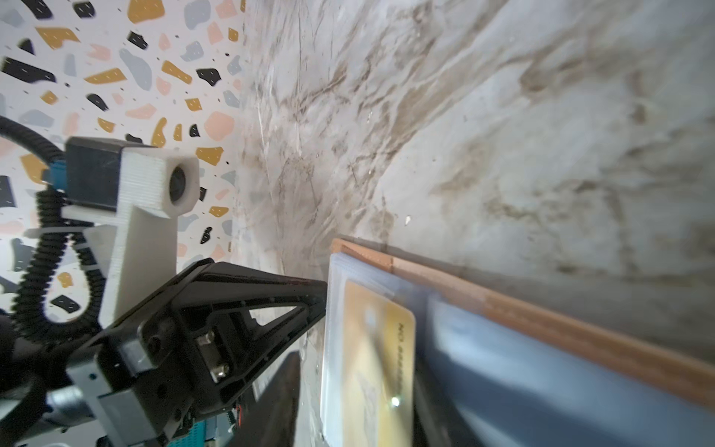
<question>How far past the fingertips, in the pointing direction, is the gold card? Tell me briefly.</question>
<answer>0.9 cm or so.</answer>
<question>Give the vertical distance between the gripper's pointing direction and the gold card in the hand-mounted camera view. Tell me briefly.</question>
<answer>Looks like 0.6 cm up.</answer>
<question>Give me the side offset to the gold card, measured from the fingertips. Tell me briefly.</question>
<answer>Probably 1.1 cm right.</answer>
